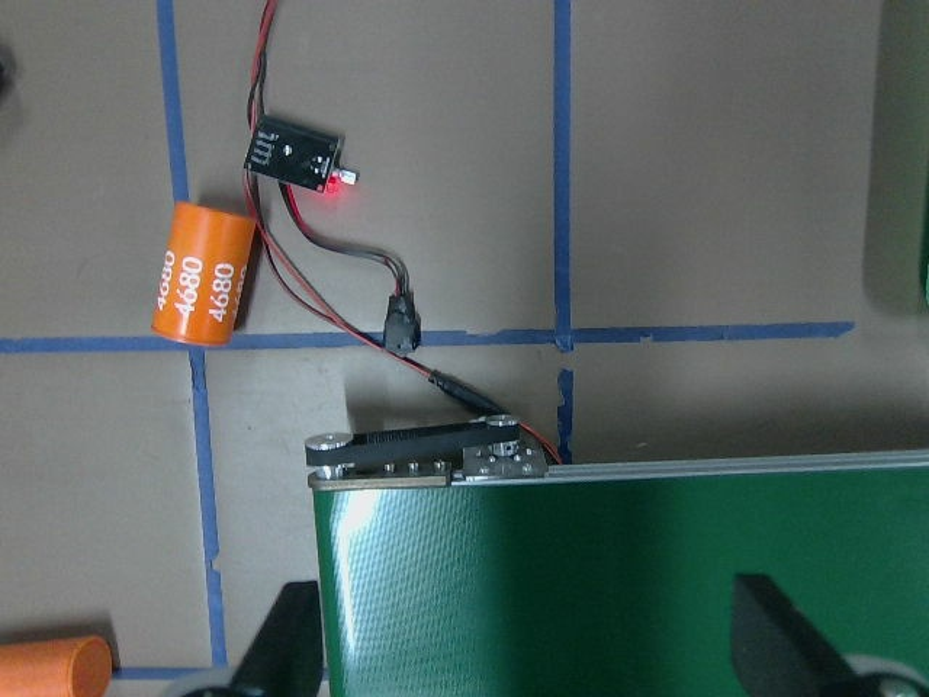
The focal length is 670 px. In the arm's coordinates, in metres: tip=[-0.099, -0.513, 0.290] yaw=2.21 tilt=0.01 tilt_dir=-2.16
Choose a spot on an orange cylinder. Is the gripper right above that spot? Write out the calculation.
Orange cylinder: at (201, 282)
Going straight down, the gripper lands at: (492, 393)
Error right in the image ≈ -0.174 m
Error up in the image ≈ 0.077 m
Image right, in the arm's axes = (cos(yaw), sin(yaw)) = (cos(2.21), sin(2.21)) = (-0.597, 0.803)
Image up, in the arm's axes = (-sin(yaw), cos(yaw)) = (-0.803, -0.597)
Move = error right × image right + error up × image up = -0.174 × (-0.597, 0.803) + 0.077 × (-0.803, -0.597) = (0.042, -0.186) m
Target = tip + move = (-0.099, -0.513) + (0.042, -0.186) = (-0.057, -0.699) m
Distance to move = √(0.042² + (-0.186)²) = 0.191 m
Lined up (within 0.02 m)? 0.191 ≥ 0.02, so no
